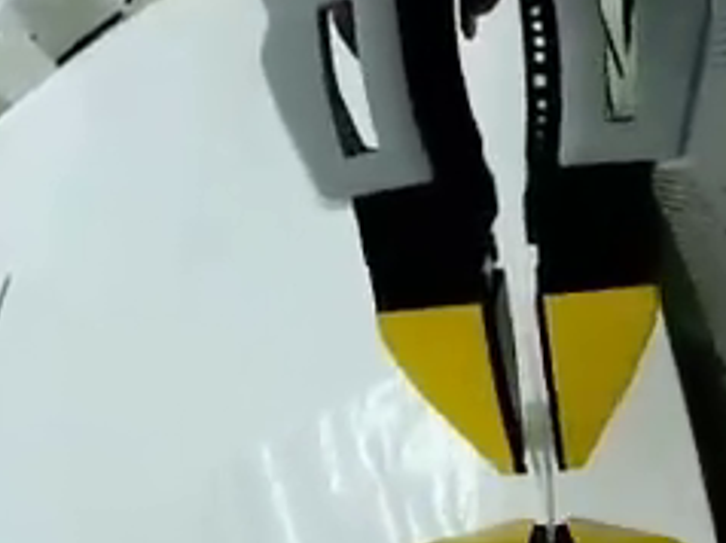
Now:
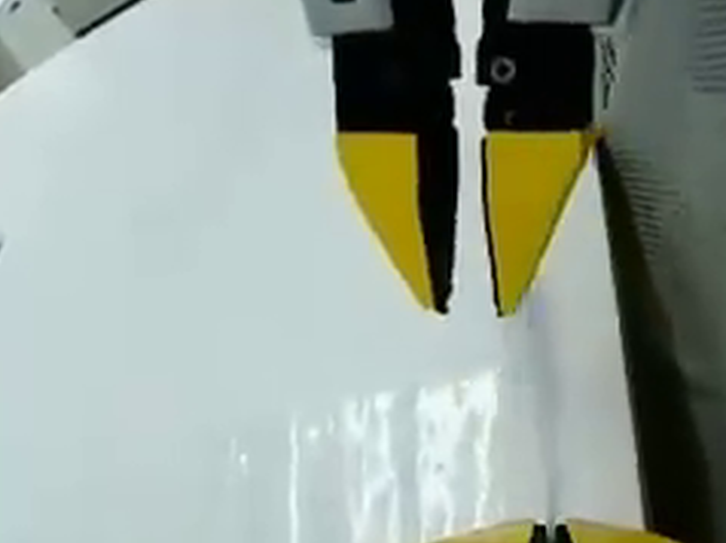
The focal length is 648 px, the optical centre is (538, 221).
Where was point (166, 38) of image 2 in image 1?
[148, 61]
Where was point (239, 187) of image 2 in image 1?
[245, 204]
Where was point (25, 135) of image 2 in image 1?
[17, 168]
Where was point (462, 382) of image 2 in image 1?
hidden
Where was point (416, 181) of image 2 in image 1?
moved
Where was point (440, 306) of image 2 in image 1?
moved
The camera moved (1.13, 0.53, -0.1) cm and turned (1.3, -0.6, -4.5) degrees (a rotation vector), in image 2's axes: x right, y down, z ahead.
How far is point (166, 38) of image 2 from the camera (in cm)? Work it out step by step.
Match in image 1: (148, 61)
Lens distortion: too large to triangulate
Depth ≈ 62.9 cm
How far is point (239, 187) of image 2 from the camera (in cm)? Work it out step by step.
Match in image 1: (245, 204)
Lens distortion: too large to triangulate
Depth ≈ 38.8 cm
